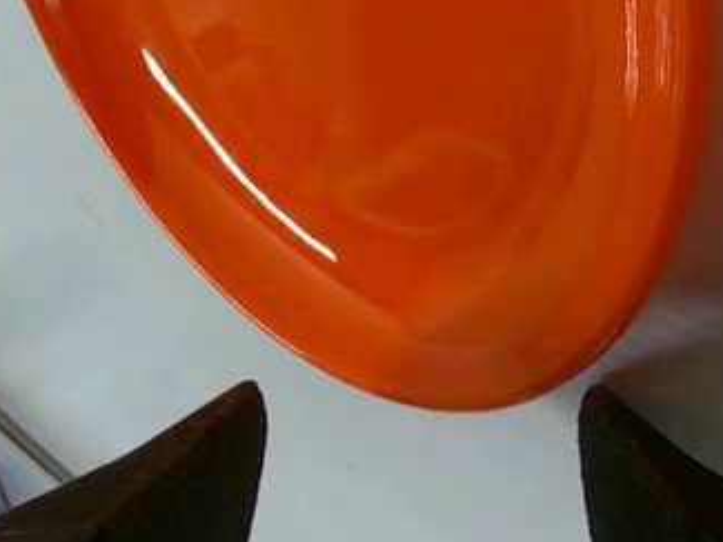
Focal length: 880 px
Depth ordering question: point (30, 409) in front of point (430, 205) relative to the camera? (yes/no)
no
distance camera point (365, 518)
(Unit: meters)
0.242
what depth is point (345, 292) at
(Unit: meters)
0.163
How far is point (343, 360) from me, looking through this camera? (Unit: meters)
0.164
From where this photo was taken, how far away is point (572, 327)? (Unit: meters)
0.117
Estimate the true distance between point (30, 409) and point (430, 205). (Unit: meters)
0.451
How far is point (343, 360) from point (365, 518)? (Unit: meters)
0.094
